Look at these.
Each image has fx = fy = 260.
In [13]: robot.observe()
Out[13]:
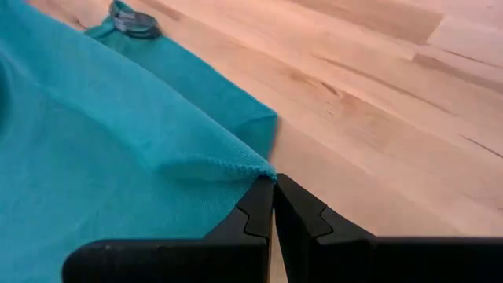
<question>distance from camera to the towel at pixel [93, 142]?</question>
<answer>From where the picture was taken, the towel at pixel [93, 142] is about 23.2 centimeters away.</answer>
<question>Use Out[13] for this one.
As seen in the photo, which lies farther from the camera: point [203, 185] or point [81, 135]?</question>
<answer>Between point [203, 185] and point [81, 135], the one lying at greater depth is point [81, 135].</answer>
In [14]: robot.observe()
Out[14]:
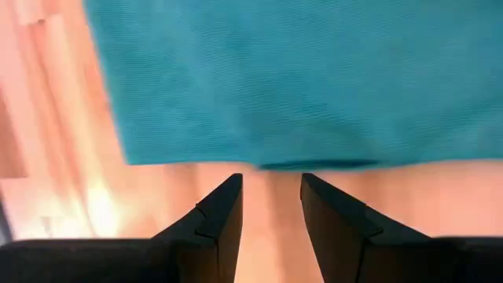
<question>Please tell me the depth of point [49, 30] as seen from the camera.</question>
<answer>From the lens, point [49, 30] is about 18.7 centimeters away.</answer>
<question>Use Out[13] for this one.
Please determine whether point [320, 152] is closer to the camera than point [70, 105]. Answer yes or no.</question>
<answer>Yes.</answer>
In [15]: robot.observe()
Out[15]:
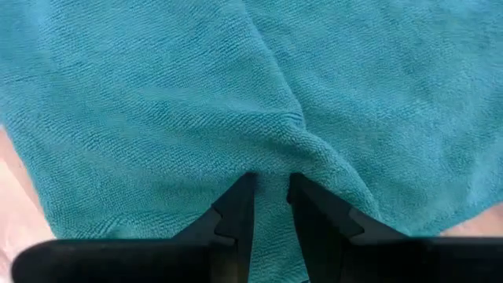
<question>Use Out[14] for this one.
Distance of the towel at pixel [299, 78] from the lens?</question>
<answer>Looking through the camera, the towel at pixel [299, 78] is about 12.9 centimeters away.</answer>
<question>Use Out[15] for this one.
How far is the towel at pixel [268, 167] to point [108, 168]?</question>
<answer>Point [108, 168] lies at a distance from the towel at pixel [268, 167] of about 7.1 centimeters.</answer>
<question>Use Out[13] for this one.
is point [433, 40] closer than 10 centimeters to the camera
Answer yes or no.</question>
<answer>No.</answer>
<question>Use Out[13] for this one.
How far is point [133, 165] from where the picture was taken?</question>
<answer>Measured from the camera, point [133, 165] is 21.5 centimeters away.</answer>
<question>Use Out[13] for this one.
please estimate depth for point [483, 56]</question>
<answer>Point [483, 56] sits 17.6 centimeters from the camera.</answer>
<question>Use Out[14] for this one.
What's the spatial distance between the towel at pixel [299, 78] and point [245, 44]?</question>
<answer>The distance separating the towel at pixel [299, 78] and point [245, 44] is roughly 3.4 centimeters.</answer>
